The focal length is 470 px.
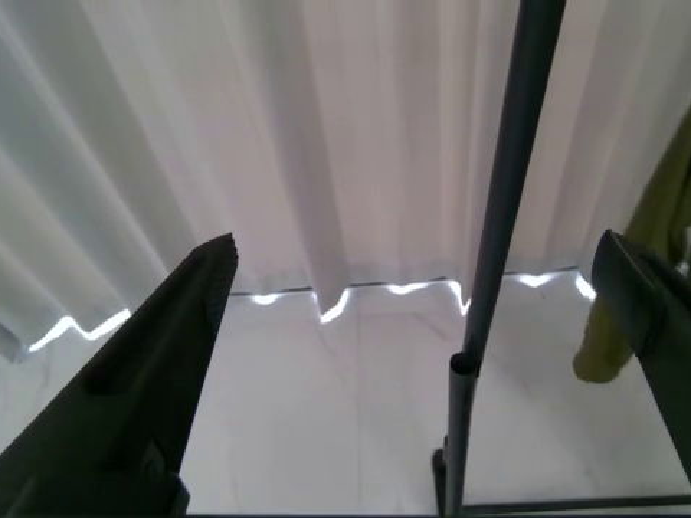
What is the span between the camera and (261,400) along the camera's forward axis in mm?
1255

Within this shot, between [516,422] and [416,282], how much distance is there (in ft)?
1.641

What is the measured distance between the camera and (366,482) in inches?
42.10

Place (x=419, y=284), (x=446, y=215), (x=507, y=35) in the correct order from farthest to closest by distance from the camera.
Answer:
(x=419, y=284) > (x=446, y=215) > (x=507, y=35)

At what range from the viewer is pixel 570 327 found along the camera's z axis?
1.277 meters

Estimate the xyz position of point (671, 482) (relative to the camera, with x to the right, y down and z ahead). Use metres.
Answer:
(0.724, 0.498, 0.970)

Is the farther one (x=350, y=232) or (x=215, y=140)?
(x=350, y=232)

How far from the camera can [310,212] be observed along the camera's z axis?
3.839 feet

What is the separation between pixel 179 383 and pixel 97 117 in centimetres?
99.4

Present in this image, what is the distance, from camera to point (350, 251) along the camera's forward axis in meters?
1.365

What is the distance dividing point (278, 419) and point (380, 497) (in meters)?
0.328

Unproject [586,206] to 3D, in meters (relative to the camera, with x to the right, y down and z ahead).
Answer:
(0.647, -0.140, 1.202)

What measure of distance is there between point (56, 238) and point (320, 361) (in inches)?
29.51

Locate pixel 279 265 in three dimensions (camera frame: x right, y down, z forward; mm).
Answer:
(-191, 21, 1394)

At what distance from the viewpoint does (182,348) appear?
0.187 metres

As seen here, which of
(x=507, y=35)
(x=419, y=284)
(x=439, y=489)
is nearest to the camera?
(x=507, y=35)

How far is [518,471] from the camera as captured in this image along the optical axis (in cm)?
103.7

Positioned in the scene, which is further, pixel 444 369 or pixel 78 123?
pixel 444 369

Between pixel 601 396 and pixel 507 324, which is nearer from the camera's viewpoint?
pixel 601 396

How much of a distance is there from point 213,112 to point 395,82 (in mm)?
392

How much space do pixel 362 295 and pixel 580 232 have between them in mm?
669

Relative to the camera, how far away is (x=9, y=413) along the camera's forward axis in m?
1.329

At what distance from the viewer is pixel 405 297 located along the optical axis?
142.8 cm
